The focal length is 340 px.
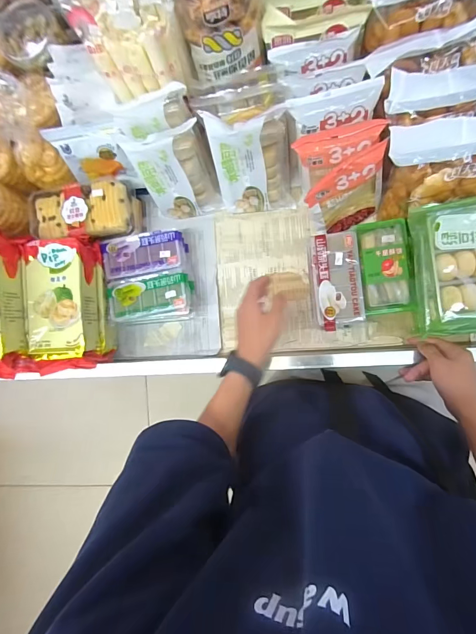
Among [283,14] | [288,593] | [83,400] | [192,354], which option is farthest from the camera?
[83,400]

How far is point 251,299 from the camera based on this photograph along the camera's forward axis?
536 mm

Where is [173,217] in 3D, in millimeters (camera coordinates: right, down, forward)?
(-131, -205, 695)

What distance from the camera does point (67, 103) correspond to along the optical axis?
0.605m

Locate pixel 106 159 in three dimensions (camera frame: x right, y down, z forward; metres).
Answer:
(-0.243, -0.291, 0.626)

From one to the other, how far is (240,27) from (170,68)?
0.120 meters

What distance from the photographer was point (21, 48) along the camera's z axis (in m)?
0.617

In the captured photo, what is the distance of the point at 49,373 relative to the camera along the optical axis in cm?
62.5

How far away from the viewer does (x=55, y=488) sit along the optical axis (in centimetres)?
177.0

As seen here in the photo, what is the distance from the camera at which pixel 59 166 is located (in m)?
0.634

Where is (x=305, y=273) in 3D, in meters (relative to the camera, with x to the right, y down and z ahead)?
(0.132, -0.085, 0.661)

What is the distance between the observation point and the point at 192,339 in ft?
2.285

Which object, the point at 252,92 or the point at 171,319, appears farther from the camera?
the point at 171,319

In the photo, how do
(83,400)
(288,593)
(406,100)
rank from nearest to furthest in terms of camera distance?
(288,593), (406,100), (83,400)

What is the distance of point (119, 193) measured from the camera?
64.5 cm

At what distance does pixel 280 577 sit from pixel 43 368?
55.7cm

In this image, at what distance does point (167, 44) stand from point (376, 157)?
13.71 inches

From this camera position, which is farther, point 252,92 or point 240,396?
point 252,92

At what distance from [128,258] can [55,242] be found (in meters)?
0.126

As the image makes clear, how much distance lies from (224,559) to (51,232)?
64.7cm

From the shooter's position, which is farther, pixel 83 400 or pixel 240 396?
pixel 83 400

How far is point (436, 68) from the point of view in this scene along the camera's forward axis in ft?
1.572

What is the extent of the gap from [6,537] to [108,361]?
161.2 centimetres
